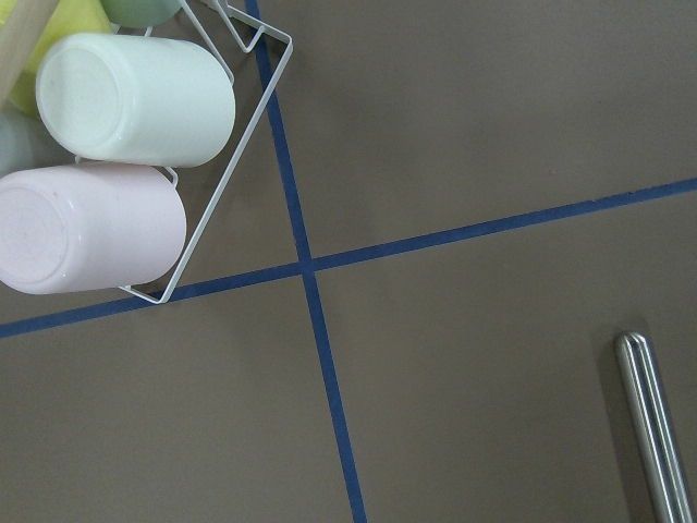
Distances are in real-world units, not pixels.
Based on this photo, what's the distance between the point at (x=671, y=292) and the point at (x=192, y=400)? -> 384 millimeters or so.
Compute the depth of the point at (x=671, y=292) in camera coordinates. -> That's 403 millimeters.
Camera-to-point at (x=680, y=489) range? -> 379 millimeters or so.
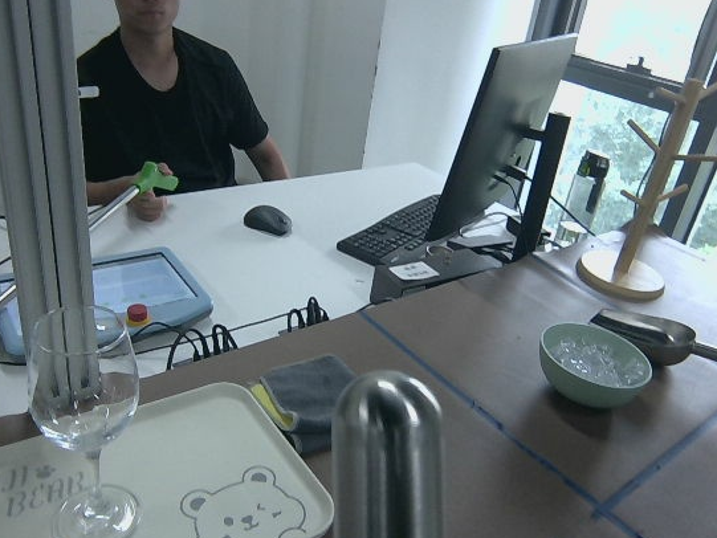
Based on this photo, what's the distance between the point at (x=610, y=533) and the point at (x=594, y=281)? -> 563 millimeters or so.
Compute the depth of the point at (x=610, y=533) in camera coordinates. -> That's 590 millimeters.
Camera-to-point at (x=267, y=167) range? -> 1772 millimeters or so.
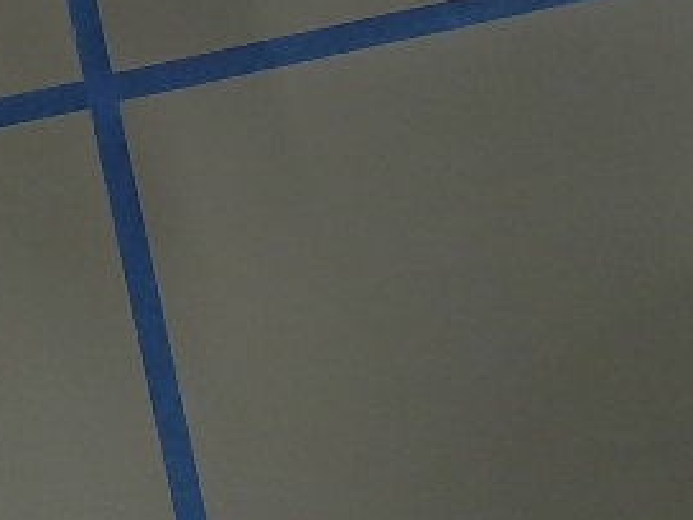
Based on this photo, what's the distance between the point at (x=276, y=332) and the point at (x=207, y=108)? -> 78 millimeters or so.
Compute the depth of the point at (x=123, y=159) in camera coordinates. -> That's 387 millimeters.
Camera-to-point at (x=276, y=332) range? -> 395 millimeters or so.
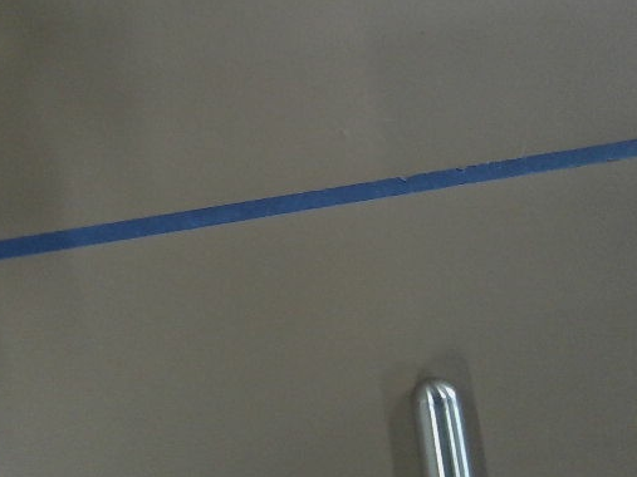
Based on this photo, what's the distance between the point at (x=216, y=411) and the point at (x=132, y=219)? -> 104 millimeters or so.
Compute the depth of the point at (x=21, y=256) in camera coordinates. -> That's 276 millimeters.
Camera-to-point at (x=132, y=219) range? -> 284 millimeters or so.
